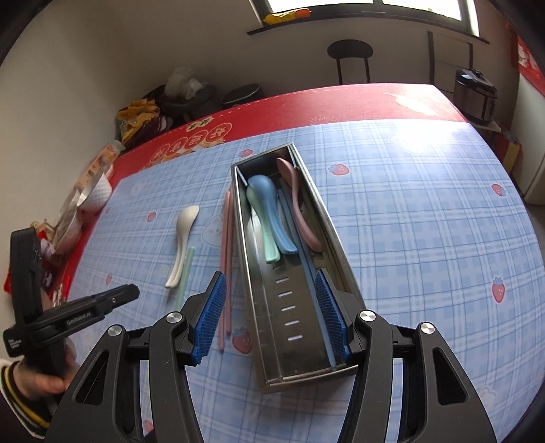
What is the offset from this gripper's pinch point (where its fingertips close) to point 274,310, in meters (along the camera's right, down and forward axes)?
(0.004, 0.050, 0.075)

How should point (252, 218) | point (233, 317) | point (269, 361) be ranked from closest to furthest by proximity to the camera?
1. point (269, 361)
2. point (233, 317)
3. point (252, 218)

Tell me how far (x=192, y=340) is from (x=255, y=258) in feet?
0.548

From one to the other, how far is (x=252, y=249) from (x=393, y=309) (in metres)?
0.163

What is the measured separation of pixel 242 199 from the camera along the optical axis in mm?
264

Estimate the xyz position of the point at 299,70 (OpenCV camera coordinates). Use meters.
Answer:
(0.173, -0.887, 0.950)

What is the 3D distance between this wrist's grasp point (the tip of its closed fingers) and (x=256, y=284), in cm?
8.0

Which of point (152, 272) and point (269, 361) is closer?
point (269, 361)

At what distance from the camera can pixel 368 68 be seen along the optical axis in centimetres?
78.0

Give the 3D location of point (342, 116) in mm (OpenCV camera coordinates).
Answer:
(143, -214, 354)

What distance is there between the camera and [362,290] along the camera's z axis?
0.186 m

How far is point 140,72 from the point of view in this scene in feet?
3.080

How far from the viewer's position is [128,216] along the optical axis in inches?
16.39

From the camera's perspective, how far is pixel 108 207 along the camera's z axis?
1.639 feet

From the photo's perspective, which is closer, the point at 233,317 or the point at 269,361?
the point at 269,361

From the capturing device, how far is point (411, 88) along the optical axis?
0.356 metres

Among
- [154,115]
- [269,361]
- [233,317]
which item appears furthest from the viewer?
[154,115]

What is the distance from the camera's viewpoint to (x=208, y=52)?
0.894 meters

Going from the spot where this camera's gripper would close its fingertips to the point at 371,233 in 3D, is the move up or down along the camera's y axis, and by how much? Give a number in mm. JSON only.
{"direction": "up", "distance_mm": 28}

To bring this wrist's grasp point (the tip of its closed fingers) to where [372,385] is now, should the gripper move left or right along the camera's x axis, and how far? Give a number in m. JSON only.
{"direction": "right", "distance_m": 0.030}

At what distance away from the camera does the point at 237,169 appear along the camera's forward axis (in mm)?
299

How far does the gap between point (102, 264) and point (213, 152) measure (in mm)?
362

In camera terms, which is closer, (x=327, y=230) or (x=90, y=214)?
(x=327, y=230)

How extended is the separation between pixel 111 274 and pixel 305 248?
0.374 meters

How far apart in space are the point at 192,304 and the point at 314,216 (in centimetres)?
16.7

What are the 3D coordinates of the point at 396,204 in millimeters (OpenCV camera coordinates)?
(155, -26, 220)

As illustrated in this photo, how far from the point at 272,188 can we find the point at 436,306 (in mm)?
242
